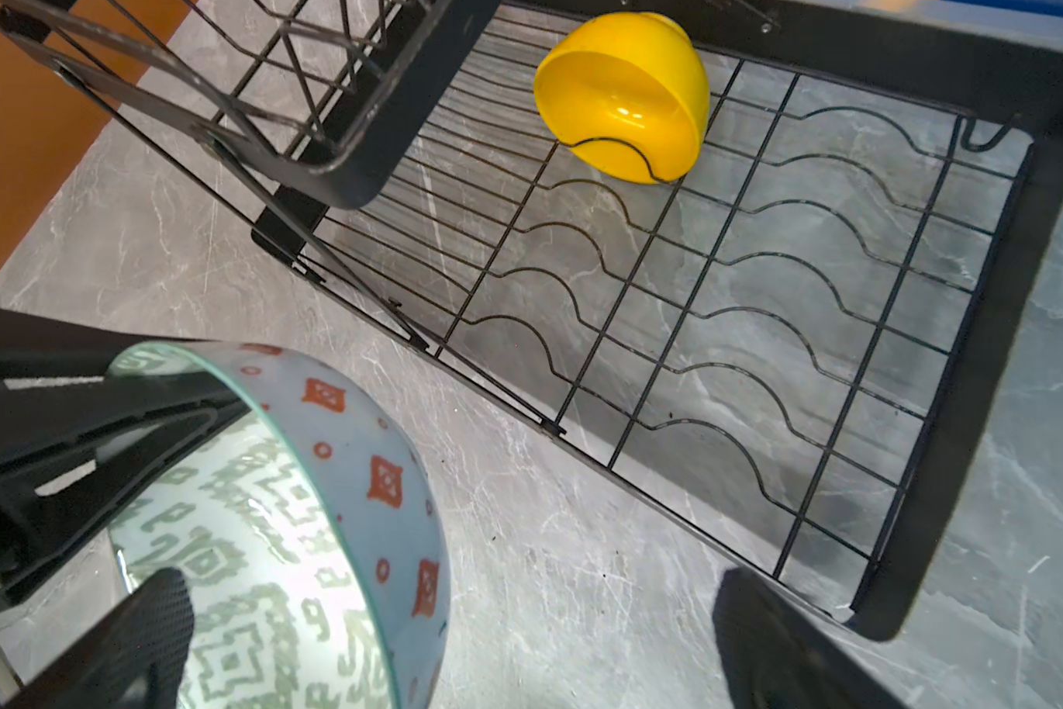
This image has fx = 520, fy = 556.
- The plain yellow bowl less wide than 10 inches?
- yes
- What distance separates the plain yellow bowl from the camera?
- roughly 14.0 inches
- How far from the camera would you say the dish rack is?
- roughly 12.6 inches
